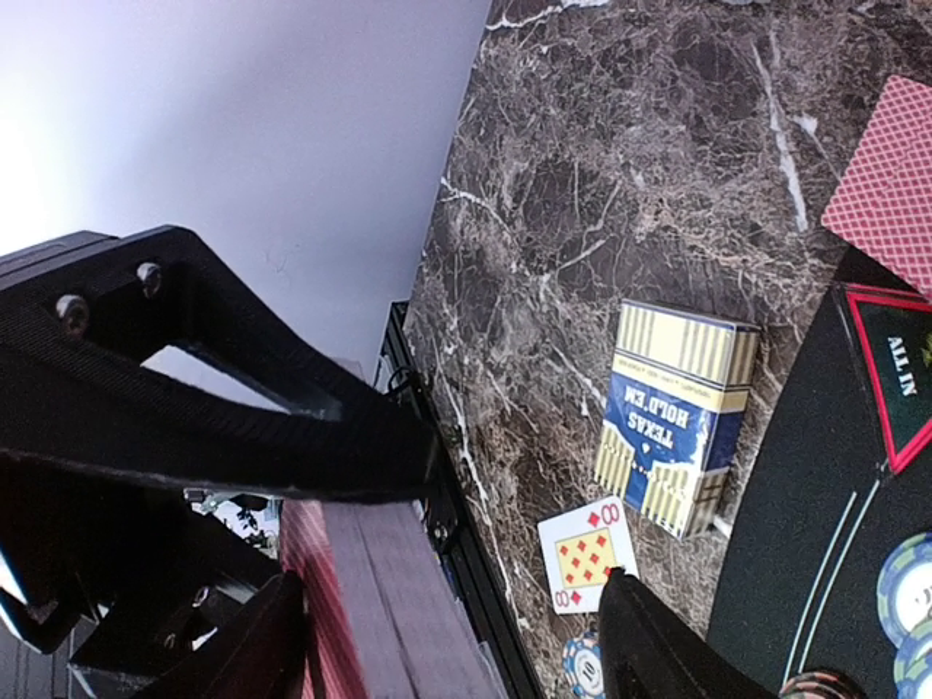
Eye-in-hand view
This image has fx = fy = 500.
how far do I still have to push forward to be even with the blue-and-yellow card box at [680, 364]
The axial distance from the jaws to the blue-and-yellow card box at [680, 364] is 4.1 inches.
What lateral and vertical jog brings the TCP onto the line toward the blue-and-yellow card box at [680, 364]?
Centering the claw on the blue-and-yellow card box at [680, 364] means moving it 3.6 inches right and 0.1 inches up.
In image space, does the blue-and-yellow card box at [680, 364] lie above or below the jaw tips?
In the image, the blue-and-yellow card box at [680, 364] is above the jaw tips.
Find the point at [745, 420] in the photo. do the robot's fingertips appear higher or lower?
In the photo, the robot's fingertips appear lower than the point at [745, 420].
